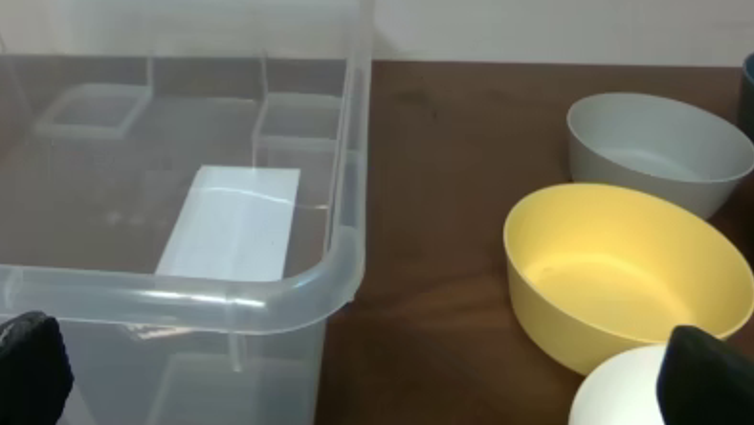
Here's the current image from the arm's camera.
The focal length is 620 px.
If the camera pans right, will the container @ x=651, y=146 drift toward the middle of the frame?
Yes
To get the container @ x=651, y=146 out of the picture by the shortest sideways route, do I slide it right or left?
Right
